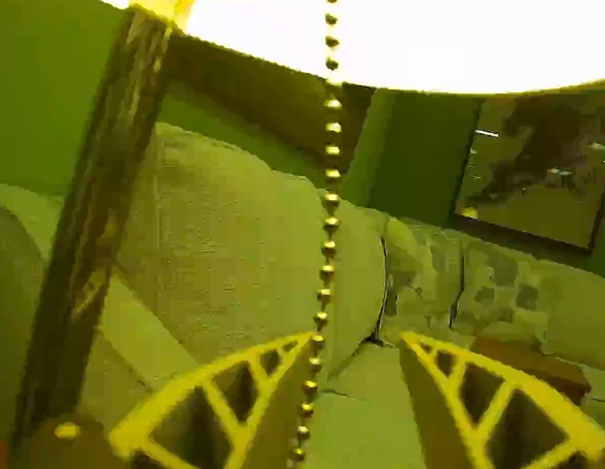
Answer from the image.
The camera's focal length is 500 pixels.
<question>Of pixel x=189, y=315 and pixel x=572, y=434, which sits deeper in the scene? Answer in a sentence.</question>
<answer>Pixel x=189, y=315 is further.</answer>
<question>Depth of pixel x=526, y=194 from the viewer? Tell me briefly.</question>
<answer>Somewhere near 2.52m.</answer>
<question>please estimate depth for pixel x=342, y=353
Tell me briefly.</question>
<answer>Around 1.34m.</answer>
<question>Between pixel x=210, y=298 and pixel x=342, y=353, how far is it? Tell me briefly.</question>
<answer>About 0.79m.</answer>
